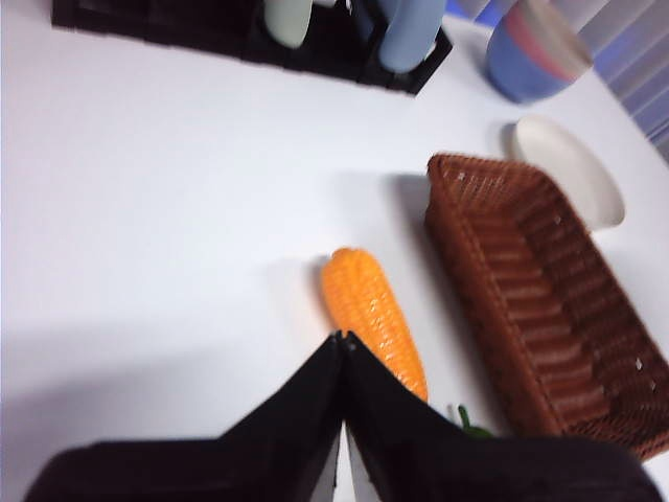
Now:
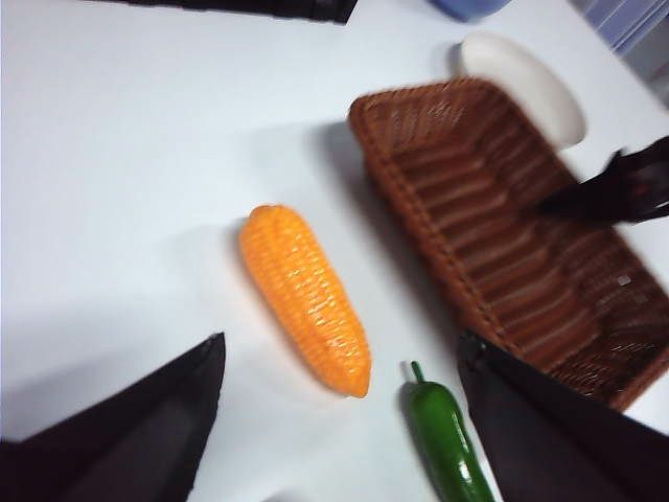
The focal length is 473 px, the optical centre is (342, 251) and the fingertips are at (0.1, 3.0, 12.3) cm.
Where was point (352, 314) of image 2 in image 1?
[416, 353]
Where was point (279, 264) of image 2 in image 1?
[358, 300]
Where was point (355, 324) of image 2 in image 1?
[418, 362]
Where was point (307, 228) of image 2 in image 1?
[382, 271]
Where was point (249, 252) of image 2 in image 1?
[331, 287]
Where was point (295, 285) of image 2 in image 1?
[370, 320]
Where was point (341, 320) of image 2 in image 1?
[406, 357]
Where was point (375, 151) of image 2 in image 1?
[449, 202]
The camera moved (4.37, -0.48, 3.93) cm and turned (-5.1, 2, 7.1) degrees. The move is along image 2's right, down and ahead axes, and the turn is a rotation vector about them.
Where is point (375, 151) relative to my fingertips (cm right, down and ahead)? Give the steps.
In image 1: (449, 202)
Lens distortion: small
Without the rotation = (449, 202) rotated by (5.1, -2, -7.1) degrees = (424, 148)
Parallax in x = 424 - 375 = 49 px
Pixels from centre = 424 - 342 = 82 px
Depth = (focal length * move right - pixels from centre * move ahead) / parallax = (473 * 4.37 - 82 * 3.93) / 49 = (2067.01 - 322.26) / 49 = 1744.75 / 49 = 35.6 cm
Right of the camera = (x - centre x) * depth / focal length = (375 - 342) * 35.6 / 473 = 2.5 cm
Down from the camera = (y - centre y) * depth / focal length = (151 - 251) * 35.6 / 473 = -7.5 cm
Offset = (right, down, depth) - fingertips = (2.5, -7.5, 35.6) - (0.1, 3.0, 12.3) = (2.4, -10.5, 23.3) cm
Would closing now pinch that exact spot? no
